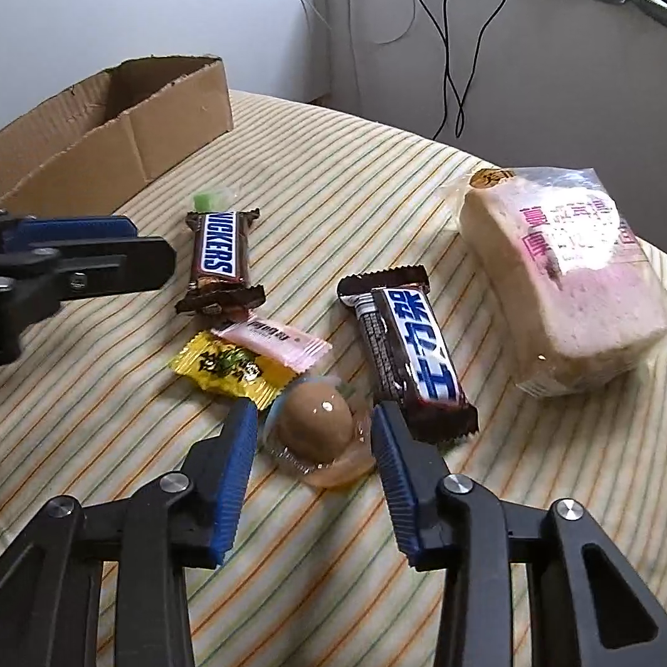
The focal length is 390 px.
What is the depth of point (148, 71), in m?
0.30
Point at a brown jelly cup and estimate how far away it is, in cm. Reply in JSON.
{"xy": [317, 425], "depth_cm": 12.9}
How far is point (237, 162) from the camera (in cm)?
25.7
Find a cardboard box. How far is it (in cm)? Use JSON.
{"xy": [131, 123], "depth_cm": 20.5}
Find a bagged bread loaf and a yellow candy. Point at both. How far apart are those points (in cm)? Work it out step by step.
Bagged bread loaf: pixel (568, 281), depth ≈ 13.4 cm
Yellow candy: pixel (229, 371), depth ≈ 14.6 cm
Offset across the image ≈ 14.2 cm
Depth offset = 14.6 − 13.4 = 1.2 cm
Straight-line distance = √(offset across the image² + depth offset²) = √(14.2² + 1.2²) = 14.3 cm
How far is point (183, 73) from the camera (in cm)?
27.8
